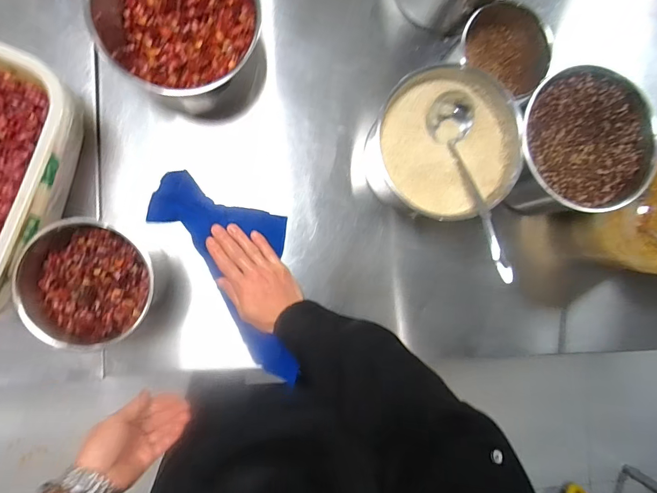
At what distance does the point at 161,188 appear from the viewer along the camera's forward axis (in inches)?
22.24

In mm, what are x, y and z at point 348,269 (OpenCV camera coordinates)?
(31, 36, 615)

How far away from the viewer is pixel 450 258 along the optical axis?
2.329 feet

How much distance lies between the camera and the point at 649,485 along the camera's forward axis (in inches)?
51.91

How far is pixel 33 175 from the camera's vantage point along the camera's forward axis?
44.0 centimetres

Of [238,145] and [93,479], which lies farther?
[238,145]

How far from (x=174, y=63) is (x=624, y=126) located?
645 mm

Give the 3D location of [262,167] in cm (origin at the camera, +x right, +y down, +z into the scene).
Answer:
(-10.5, -12.5, 62.3)

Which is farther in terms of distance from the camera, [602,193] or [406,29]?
[406,29]

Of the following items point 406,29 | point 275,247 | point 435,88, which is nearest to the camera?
point 435,88

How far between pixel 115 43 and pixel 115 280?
0.32 metres

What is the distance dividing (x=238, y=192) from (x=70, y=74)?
11.28 inches

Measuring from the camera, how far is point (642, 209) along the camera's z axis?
0.61m

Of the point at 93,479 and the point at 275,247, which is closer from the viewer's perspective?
the point at 93,479

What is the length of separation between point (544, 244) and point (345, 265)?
0.41 metres

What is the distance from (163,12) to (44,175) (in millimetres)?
266

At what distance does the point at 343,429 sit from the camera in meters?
0.45

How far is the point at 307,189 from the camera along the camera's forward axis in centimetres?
61.7

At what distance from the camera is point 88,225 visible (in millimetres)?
497

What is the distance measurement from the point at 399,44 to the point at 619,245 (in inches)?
18.15

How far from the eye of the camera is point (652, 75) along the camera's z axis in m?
0.75

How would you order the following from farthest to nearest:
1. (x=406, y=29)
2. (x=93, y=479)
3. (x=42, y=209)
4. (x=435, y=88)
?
1. (x=406, y=29)
2. (x=435, y=88)
3. (x=42, y=209)
4. (x=93, y=479)

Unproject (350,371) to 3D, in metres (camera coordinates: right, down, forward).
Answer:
(0.025, 0.146, 0.460)
